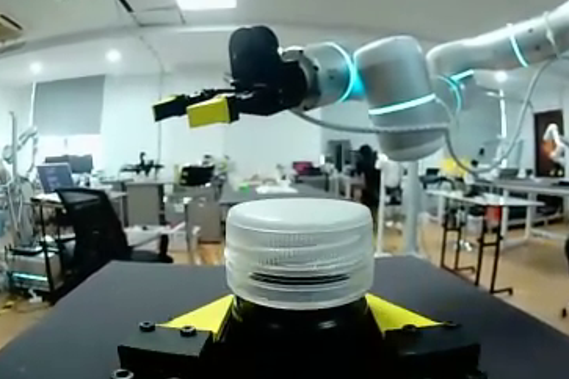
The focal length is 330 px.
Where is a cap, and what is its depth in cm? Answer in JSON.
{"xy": [300, 249], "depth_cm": 8.1}
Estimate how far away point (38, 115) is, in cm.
429.8
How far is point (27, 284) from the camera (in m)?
1.78
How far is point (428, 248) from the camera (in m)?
3.70
